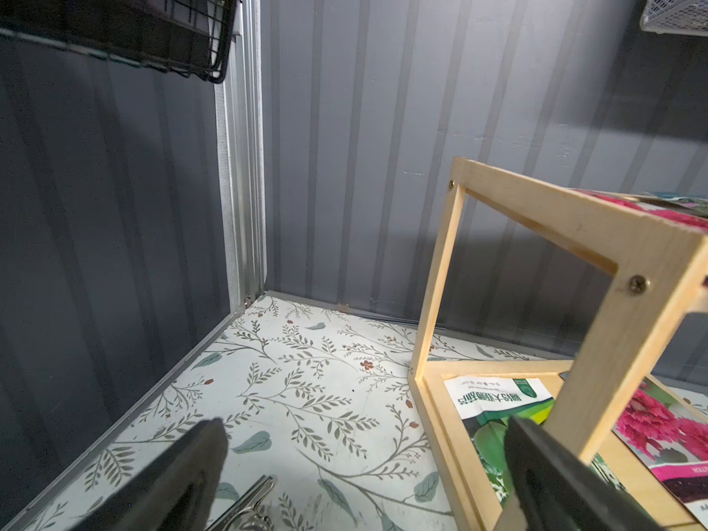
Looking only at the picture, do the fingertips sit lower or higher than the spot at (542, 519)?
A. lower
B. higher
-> B
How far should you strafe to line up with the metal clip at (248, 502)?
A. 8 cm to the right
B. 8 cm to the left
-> B
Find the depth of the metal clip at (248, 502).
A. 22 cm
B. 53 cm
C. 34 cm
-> A
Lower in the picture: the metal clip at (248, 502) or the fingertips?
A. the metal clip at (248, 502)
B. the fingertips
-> A
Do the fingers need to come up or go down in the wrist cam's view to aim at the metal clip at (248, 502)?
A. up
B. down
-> B
